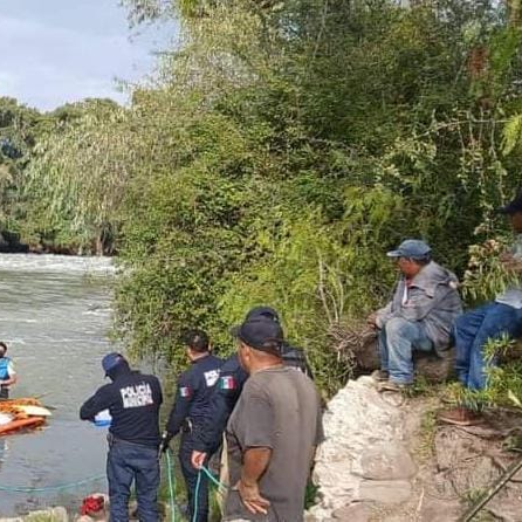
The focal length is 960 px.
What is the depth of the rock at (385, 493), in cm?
642.2
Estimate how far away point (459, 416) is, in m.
6.402
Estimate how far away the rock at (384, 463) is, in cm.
657.8
